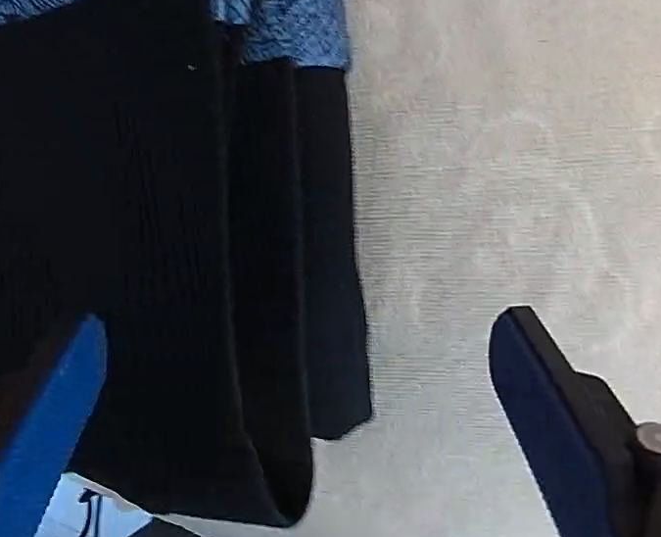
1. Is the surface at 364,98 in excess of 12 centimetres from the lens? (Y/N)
Y.
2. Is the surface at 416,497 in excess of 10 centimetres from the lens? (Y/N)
Y.
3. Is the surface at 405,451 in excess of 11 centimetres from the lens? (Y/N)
Y.
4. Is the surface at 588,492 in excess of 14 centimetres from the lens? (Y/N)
N.
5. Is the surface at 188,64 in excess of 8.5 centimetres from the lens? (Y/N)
Y.
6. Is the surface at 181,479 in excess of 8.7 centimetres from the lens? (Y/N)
Y.
